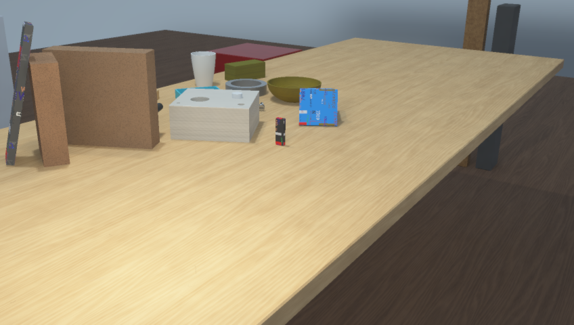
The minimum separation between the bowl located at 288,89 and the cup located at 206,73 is 17.3 centimetres.
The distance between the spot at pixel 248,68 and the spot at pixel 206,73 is 13.8 centimetres.
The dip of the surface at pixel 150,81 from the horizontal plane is 90°.
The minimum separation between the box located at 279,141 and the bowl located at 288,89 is 26.9 centimetres.
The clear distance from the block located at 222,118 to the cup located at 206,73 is 27.5 centimetres.
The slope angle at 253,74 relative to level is 90°.
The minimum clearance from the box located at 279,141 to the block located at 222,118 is 5.0 centimetres.
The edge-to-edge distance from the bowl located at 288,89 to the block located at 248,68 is 16.6 centimetres.
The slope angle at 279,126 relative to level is 90°.
